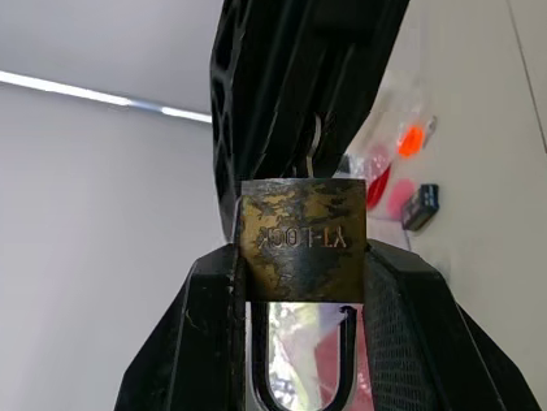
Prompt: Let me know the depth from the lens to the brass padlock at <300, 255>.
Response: 3.8 inches

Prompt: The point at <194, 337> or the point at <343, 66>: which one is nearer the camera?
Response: The point at <194, 337>

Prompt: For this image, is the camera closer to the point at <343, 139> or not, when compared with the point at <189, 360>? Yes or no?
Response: No

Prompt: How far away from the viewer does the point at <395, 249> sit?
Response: 3.7 inches

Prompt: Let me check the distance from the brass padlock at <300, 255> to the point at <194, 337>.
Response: 1.4 inches

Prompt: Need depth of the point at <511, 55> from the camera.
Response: 15.9 inches

